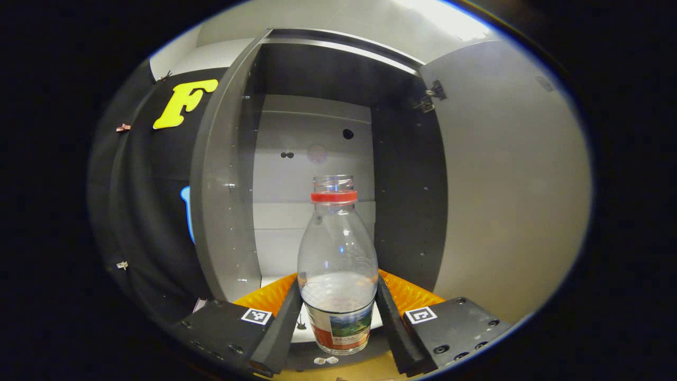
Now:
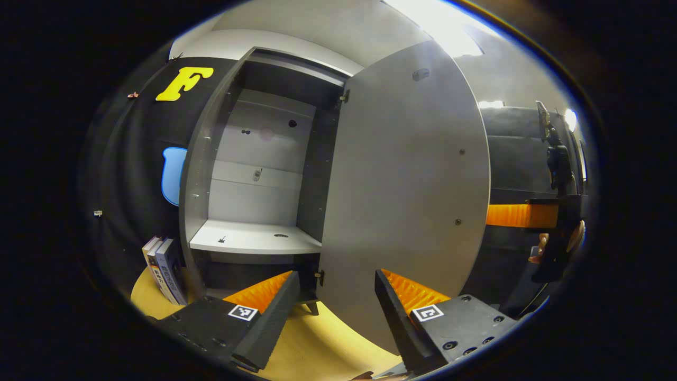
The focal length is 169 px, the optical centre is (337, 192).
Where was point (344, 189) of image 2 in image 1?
[476, 237]
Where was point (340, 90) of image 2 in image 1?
[412, 79]
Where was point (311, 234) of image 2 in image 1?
hidden
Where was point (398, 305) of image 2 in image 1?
on the gripper
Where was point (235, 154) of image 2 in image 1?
[282, 188]
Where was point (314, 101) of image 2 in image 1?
[367, 100]
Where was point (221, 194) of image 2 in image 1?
[273, 245]
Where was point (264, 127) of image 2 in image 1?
[312, 145]
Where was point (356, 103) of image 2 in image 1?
[460, 102]
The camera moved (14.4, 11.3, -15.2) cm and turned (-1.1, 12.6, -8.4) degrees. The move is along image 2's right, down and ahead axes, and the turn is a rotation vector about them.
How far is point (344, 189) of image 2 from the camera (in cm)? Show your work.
Same point in image 1: (476, 237)
Lens distortion: too large to triangulate
Depth by eye ≈ 39.1 cm
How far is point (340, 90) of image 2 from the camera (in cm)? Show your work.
Same point in image 1: (412, 79)
Lens distortion: too large to triangulate
Depth by eye ≈ 48.7 cm
